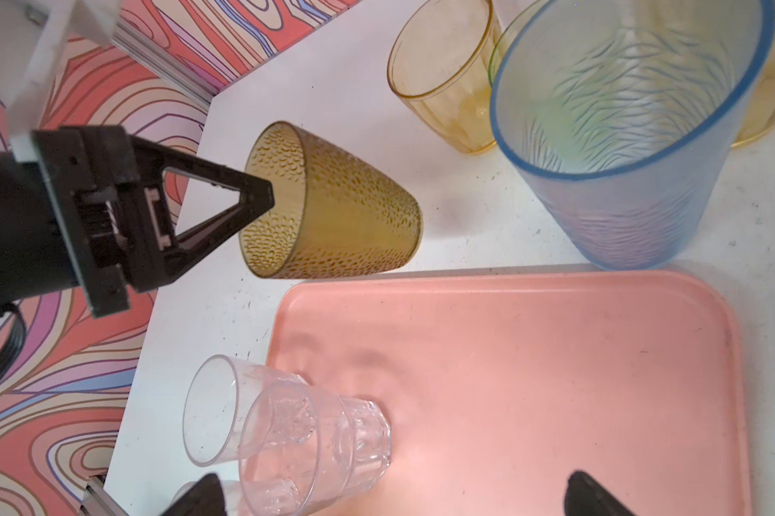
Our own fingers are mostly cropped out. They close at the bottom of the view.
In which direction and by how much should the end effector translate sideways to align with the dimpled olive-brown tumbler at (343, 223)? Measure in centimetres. Left 3.0 centimetres
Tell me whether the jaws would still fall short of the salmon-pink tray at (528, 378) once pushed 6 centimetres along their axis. Yes
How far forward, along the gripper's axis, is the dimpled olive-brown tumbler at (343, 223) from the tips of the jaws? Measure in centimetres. Around 13.7 centimetres
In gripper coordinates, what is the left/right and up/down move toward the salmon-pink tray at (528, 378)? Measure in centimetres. Right 9.3 centimetres, down 7.5 centimetres
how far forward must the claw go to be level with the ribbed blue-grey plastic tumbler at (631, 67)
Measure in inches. Around 5.0 inches
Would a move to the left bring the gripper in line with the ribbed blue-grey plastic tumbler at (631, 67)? No
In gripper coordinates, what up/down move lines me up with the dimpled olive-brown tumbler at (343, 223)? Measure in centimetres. Up 2.7 centimetres
